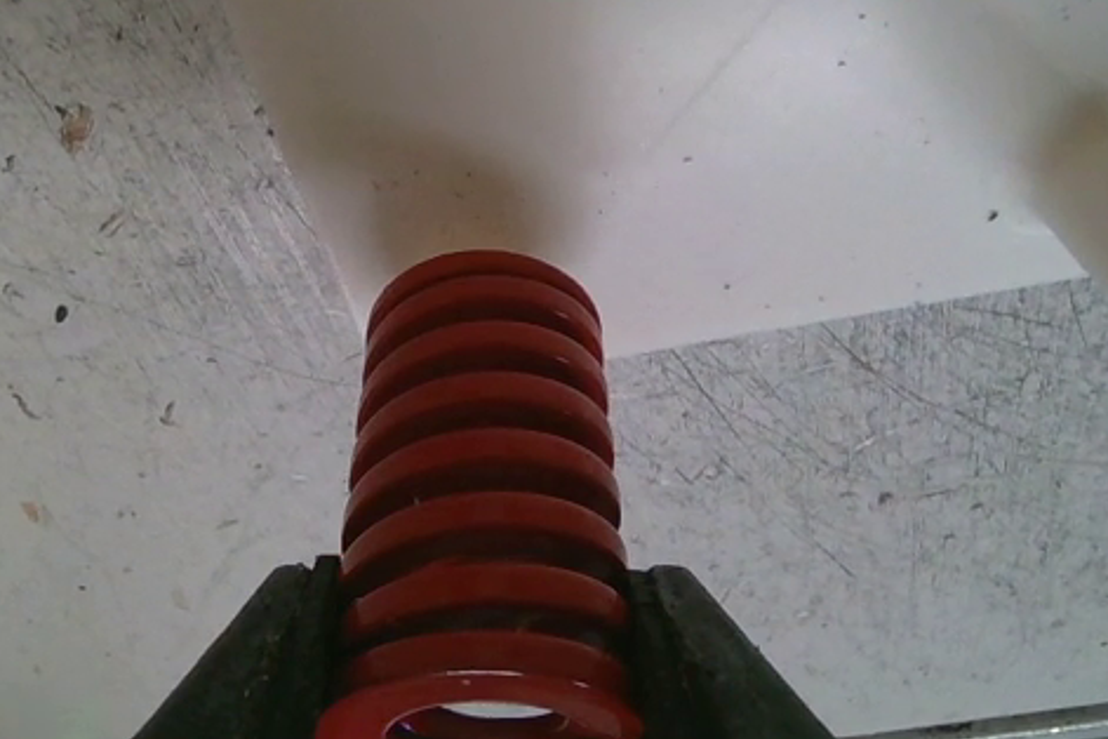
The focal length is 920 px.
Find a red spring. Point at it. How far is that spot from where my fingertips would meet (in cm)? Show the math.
Where the fingertips would meet: at (492, 618), depth ~ 9.5 cm
Red spring: at (483, 573), depth ~ 8.0 cm
Forward = object depth - fingertip depth = 8.0 - 9.5 = -1.5 cm
Right of the fingertips ~ -0.1 cm
Down from the fingertips ~ -0.9 cm
Distance = sqrt(forward**2 + right**2 + down**2) = sqrt((-1.5)**2 + (-0.1)**2 + (-0.9)**2) = 1.8 cm
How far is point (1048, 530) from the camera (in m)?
0.195
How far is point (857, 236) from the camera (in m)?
0.133
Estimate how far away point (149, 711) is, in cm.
23.9
